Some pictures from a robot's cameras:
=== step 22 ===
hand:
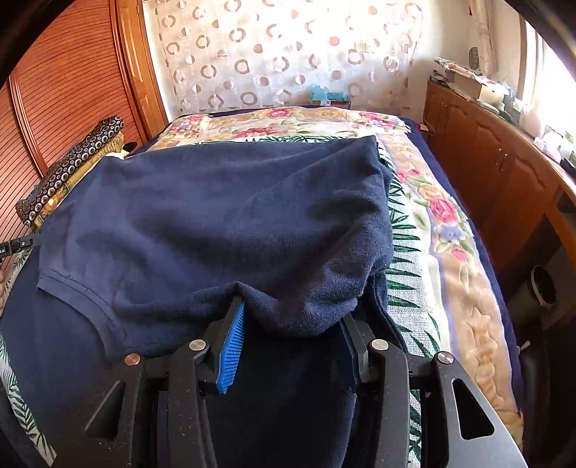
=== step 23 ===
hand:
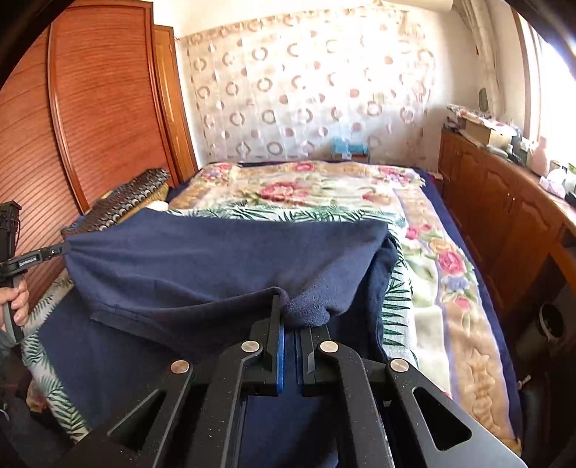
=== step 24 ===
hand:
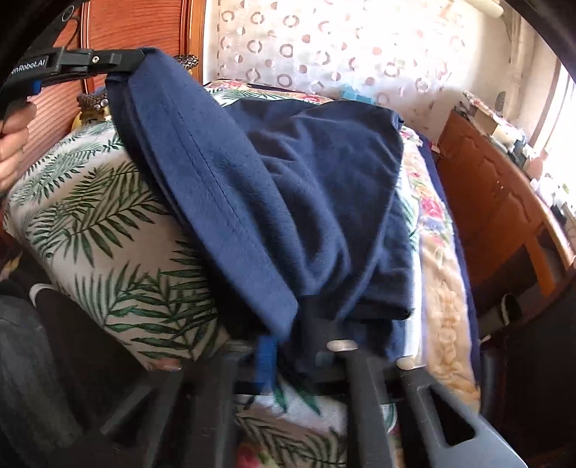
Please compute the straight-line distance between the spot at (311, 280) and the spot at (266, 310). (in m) 0.03 m
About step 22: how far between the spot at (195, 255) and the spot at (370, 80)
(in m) 1.98 m
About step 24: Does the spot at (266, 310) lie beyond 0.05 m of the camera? yes
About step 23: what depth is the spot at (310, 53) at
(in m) 1.46 m
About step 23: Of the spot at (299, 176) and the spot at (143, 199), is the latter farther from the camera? no
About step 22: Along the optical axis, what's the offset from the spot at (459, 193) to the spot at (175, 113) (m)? 0.71 m
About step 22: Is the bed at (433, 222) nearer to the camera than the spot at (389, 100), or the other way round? the bed at (433, 222)
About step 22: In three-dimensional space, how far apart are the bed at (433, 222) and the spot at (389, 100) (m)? 1.55 m
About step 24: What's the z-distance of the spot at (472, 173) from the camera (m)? 1.12 m
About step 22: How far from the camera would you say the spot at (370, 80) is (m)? 1.46 m
